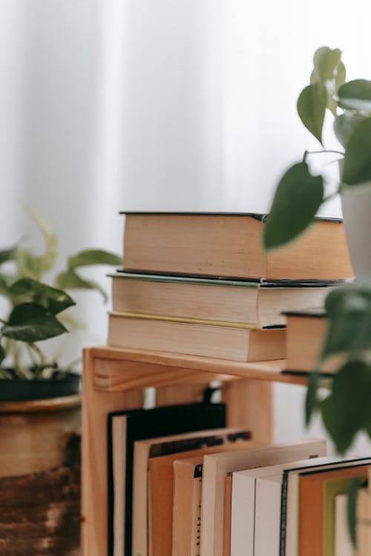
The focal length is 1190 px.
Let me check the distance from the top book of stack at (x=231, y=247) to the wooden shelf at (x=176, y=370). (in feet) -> 0.7 feet.
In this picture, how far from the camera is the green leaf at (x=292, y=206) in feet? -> 3.4 feet.
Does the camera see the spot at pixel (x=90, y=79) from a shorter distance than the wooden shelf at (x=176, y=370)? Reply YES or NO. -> NO.
